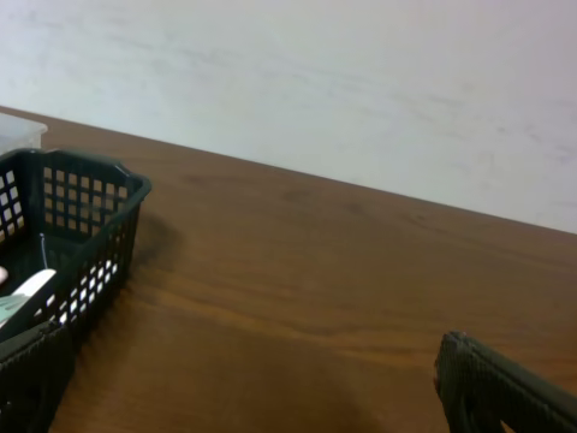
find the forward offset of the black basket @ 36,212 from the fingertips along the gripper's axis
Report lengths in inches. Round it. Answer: 10
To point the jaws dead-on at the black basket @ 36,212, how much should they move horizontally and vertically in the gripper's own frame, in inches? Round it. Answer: 8 left, then 3 down
